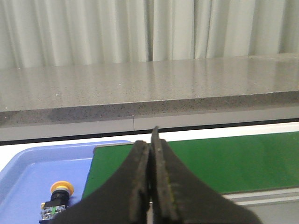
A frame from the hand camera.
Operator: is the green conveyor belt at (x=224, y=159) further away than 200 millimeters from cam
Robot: yes
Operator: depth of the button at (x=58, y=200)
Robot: about 369 millimeters
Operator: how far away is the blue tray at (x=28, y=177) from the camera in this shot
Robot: about 471 millimeters
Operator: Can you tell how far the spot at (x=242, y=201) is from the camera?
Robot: about 320 millimeters
